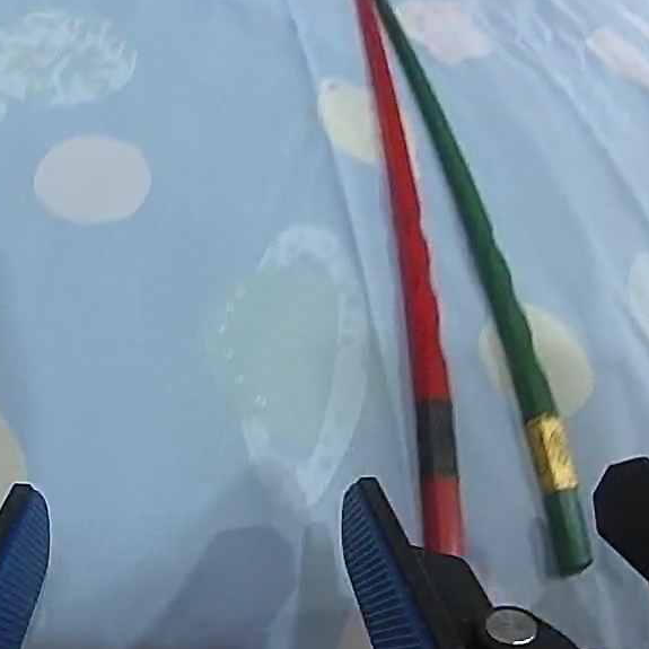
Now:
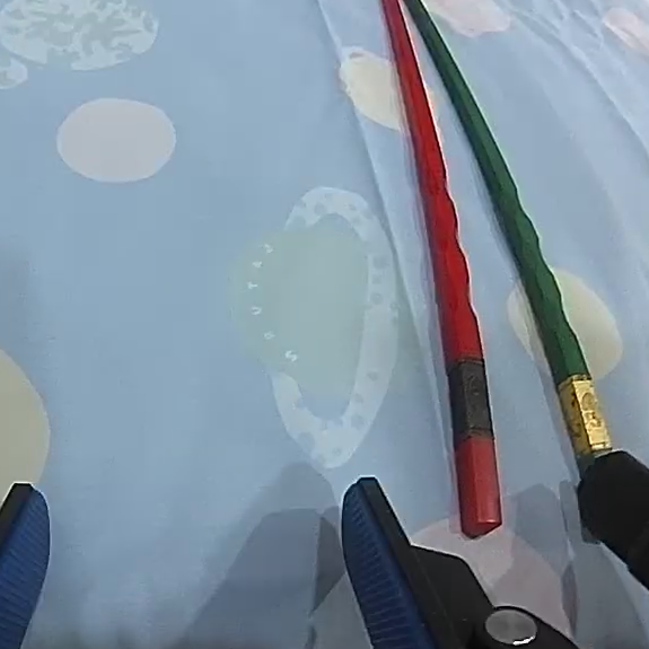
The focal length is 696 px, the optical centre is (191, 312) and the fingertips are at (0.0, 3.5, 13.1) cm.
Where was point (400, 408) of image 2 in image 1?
[366, 450]
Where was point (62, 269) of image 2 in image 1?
[40, 313]
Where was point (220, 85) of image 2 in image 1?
[197, 121]
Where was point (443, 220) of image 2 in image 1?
[416, 256]
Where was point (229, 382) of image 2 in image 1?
[201, 427]
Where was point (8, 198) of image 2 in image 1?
out of view
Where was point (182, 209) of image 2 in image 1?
[157, 251]
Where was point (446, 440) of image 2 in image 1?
[412, 481]
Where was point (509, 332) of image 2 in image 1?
[479, 371]
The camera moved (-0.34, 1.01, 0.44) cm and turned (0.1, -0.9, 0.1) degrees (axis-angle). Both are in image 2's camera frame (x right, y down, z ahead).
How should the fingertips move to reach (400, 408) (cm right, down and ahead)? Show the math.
Same point in image 1: (366, 450)
Lens distortion: small
Without the rotation = (366, 450) rotated by (-0.1, 0.9, -0.1) degrees = (378, 452)
Shift in y = 452 - 408 = 44 px
Pixels from centre = 452 - 312 = 140 px
Depth = (focal length * move down - pixels from centre * move ahead) / shift = (696 * 1.01 - 140 * 0.44) / 44 = (702.96 - 61.6) / 44 = 641.36 / 44 = 14.6 cm
Right of the camera = (x - centre x) * depth / focal length = (400 - 191) * 14.6 / 696 = 4.4 cm
Down from the camera = (y - centre y) * depth / focal length = (408 - 312) * 14.6 / 696 = 2.0 cm
Offset = (right, down, depth) - fingertips = (4.4, 2.0, 14.6) - (0.0, 3.5, 13.1) = (4.4, -1.5, 1.5) cm
Would closing now pinch that exact spot? no
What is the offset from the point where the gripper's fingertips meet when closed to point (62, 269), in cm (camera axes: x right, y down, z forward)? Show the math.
Same point in image 1: (40, 313)
Lens distortion: small
Without the rotation = (40, 313) rotated by (-0.1, 0.9, -0.1) degrees = (51, 314)
Shift in y = 314 - 269 = 45 px
Pixels from centre = 314 - 312 = 2 px
Depth = (focal length * move down - pixels from centre * move ahead) / shift = (696 * 1.01 - 2 * 0.44) / 45 = (702.96 - 0.88) / 45 = 702.08 / 45 = 15.6 cm
Right of the camera = (x - centre x) * depth / focal length = (62 - 191) * 15.6 / 696 = -2.9 cm
Down from the camera = (y - centre y) * depth / focal length = (269 - 312) * 15.6 / 696 = -1.0 cm
Offset = (right, down, depth) - fingertips = (-2.9, -1.0, 15.6) - (0.0, 3.5, 13.1) = (-2.9, -4.5, 2.5) cm
Would closing now pinch that exact spot? no
